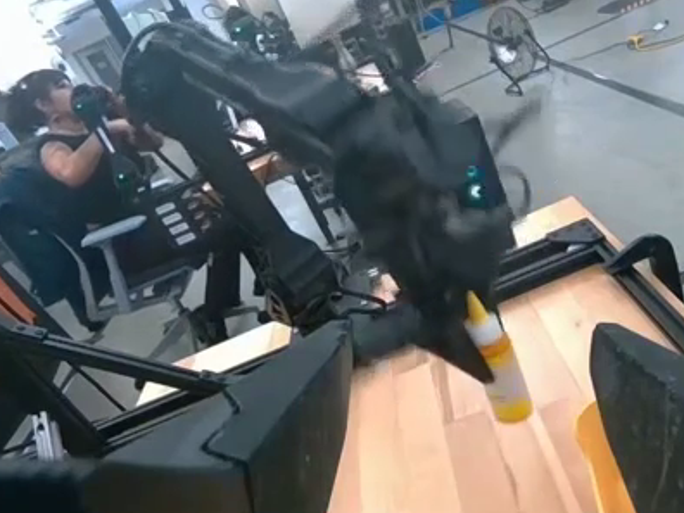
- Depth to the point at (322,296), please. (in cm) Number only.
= 70.9
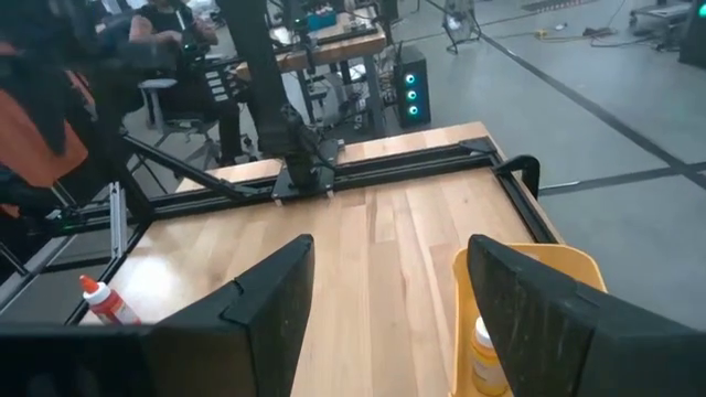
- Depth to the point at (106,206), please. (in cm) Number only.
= 81.4
